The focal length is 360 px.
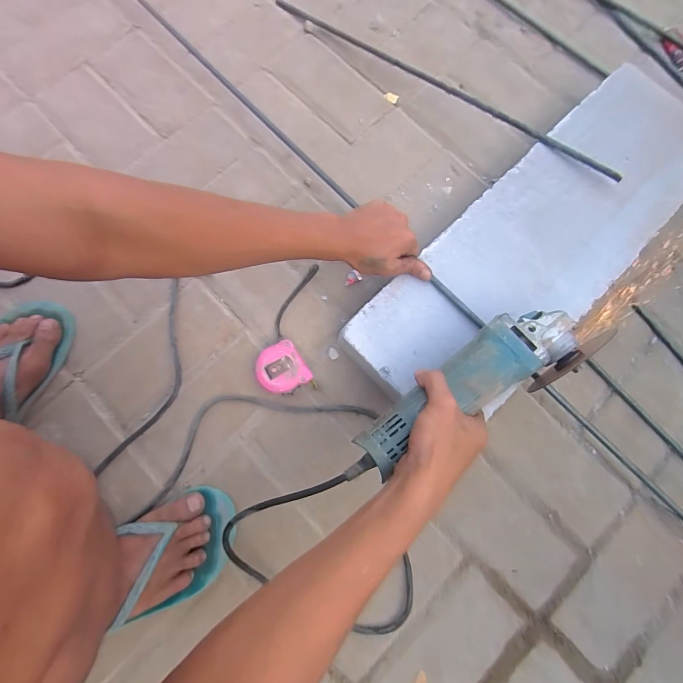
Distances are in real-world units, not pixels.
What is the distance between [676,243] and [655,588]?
1.505ft

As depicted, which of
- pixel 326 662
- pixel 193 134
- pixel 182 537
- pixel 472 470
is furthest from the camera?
pixel 193 134

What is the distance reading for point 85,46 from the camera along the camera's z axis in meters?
0.59

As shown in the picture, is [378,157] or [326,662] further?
[378,157]

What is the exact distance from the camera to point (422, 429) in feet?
1.01

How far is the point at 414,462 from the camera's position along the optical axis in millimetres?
299

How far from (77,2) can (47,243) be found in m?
0.70

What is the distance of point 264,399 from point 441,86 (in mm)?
530

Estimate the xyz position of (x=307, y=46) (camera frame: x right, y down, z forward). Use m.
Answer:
(-0.056, -0.482, 0.588)

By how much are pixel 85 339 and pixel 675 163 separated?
2.658 feet

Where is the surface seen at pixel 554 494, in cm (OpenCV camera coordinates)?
(27.4, 19.7, 46.3)

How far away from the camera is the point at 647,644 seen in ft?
1.43

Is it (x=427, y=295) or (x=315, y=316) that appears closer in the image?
(x=427, y=295)

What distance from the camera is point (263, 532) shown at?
456 mm

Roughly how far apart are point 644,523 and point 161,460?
63.0cm

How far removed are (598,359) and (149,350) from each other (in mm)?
618

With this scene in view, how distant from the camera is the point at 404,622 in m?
0.43

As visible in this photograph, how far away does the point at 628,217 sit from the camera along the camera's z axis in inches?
17.84

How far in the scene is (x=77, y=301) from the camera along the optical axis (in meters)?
0.49

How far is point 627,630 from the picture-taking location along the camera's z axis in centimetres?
43.6

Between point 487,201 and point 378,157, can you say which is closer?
point 487,201

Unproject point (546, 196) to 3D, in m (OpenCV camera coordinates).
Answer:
(0.264, -0.186, 0.463)

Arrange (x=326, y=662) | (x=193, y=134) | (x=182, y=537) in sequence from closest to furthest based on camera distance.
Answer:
(x=326, y=662) → (x=182, y=537) → (x=193, y=134)
